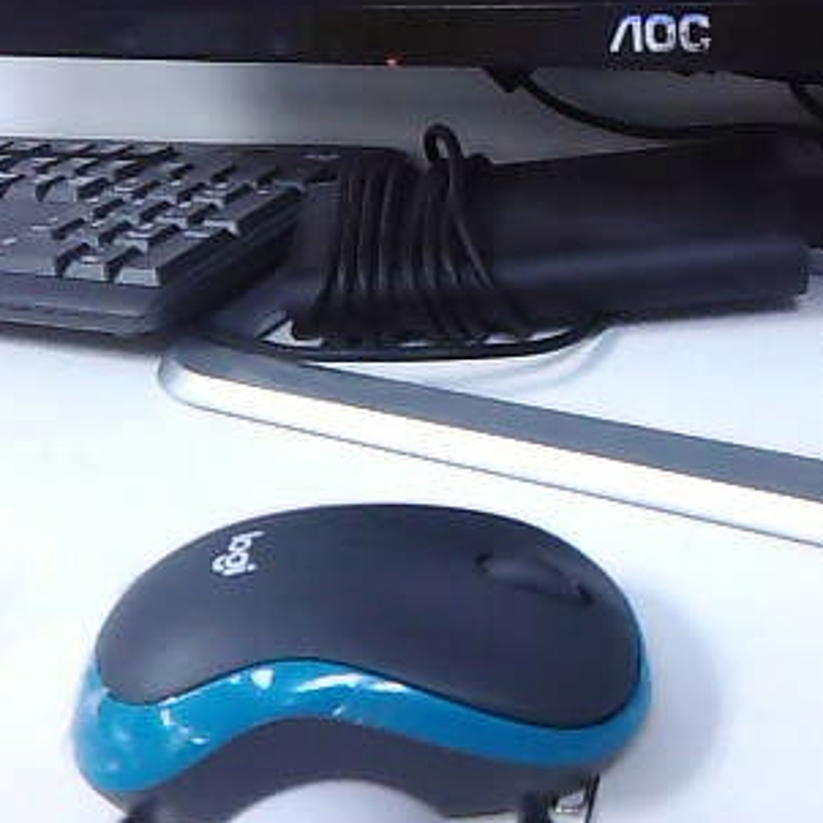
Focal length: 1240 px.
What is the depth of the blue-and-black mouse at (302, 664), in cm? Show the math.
Actual span ≈ 9.1 cm
Opposite edges: (87, 675), (640, 648)
Apparent span = √((640 - 87)² + (675 - 648)²) = 554 px
Depth = focal length × actual span / apparent span = 1240 × 9.1 / 554 = 20.4 cm
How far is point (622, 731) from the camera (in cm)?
19.8
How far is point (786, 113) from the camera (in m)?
0.370
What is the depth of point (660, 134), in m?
0.387
